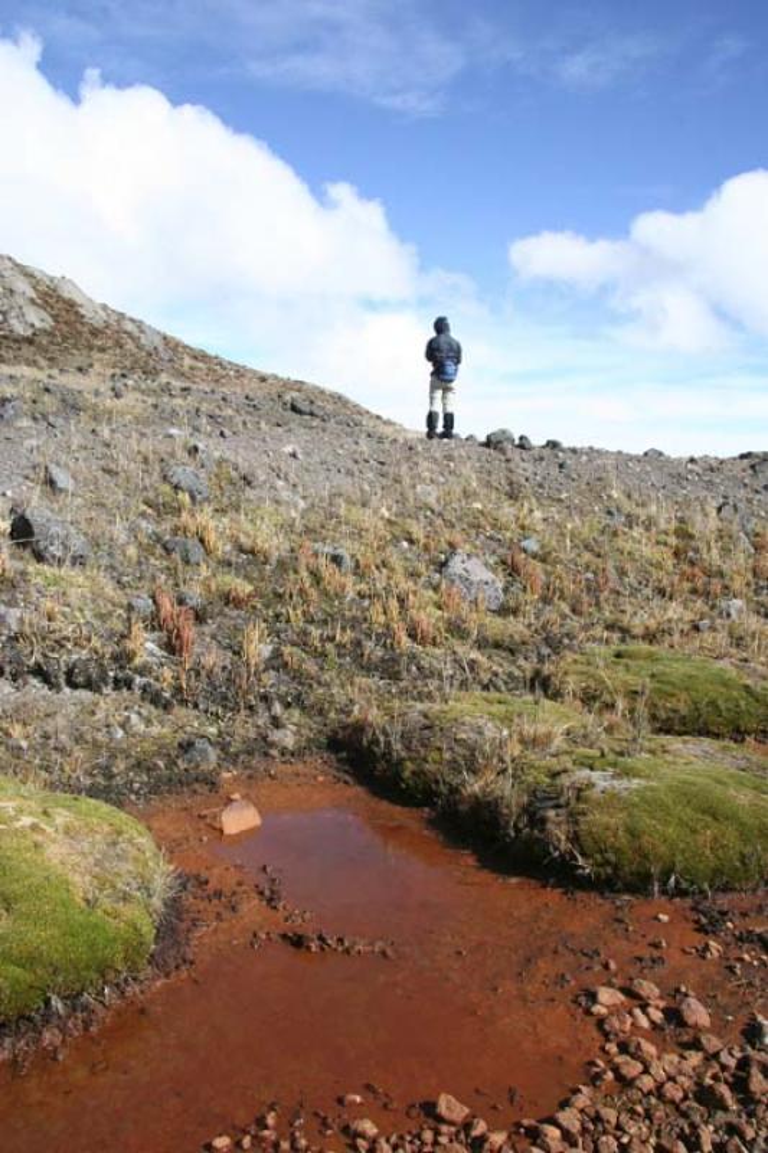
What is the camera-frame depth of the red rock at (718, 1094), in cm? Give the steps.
Edge pixels: (697, 1096), (733, 1096)
Real size across the line of sight: about 20.0 cm
Size in the image = 733 - 697 = 36 px
Focal length: about 930 px
Depth = focal length * real size / size in the image = 930 * 20.0 / 36 = 516.7 cm
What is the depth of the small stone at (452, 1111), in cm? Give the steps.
Edge pixels: (435, 1100), (467, 1119)
Real size across the line of sight: about 20.4 cm
Size in the image = sqrt((467 - 435)^2 + (1119 - 1100)^2) = 37 px
Depth = focal length * real size / size in the image = 930 * 20.4 / 37 = 512.8 cm
